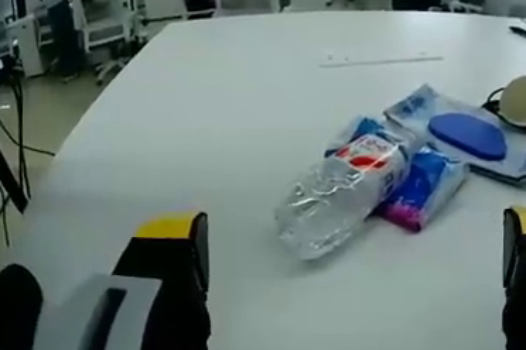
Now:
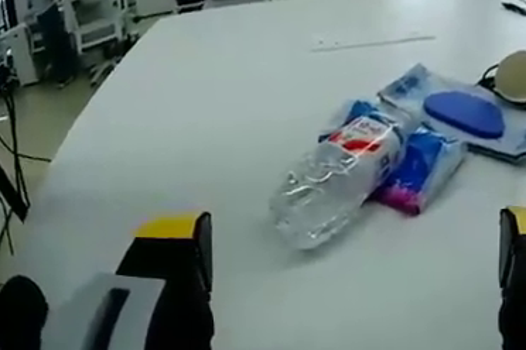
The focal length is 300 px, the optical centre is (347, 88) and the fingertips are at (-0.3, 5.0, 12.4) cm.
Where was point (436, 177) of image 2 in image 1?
[438, 195]
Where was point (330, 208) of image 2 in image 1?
[334, 220]
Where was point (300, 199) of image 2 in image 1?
[305, 211]
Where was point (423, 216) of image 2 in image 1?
[424, 233]
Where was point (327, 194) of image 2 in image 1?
[332, 206]
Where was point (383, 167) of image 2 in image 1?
[388, 183]
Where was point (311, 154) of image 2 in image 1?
[319, 168]
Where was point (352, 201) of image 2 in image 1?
[355, 214]
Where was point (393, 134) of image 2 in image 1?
[398, 152]
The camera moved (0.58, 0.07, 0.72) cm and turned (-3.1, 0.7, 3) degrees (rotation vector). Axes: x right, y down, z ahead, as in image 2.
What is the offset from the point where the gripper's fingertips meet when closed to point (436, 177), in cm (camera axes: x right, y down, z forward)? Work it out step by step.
Match in image 1: (438, 195)
Lens distortion: too large to triangulate
Depth ≈ 24.3 cm
Right of the camera ≈ 7.7 cm
Down from the camera ≈ 7.7 cm
Offset = (right, down, depth) − fingertips = (7.7, 7.7, 24.3) − (-0.3, 5.0, 12.4) = (8.0, 2.7, 11.9) cm
Would the fingertips close on that exact spot? no
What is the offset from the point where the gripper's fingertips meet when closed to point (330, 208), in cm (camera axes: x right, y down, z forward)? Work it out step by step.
Match in image 1: (334, 220)
Lens distortion: small
With the camera's turn undone = (334, 220) rotated by (3.1, -0.7, -3) degrees = (337, 202)
Parallax in x = 337 − 330 = 7 px, too small to triangulate
Depth ≈ 20.7 cm
Right of the camera ≈ -1.2 cm
Down from the camera ≈ 8.8 cm
Offset = (right, down, depth) − fingertips = (-1.2, 8.8, 20.7) − (-0.3, 5.0, 12.4) = (-0.9, 3.8, 8.3) cm
Would the fingertips close on that exact spot? no
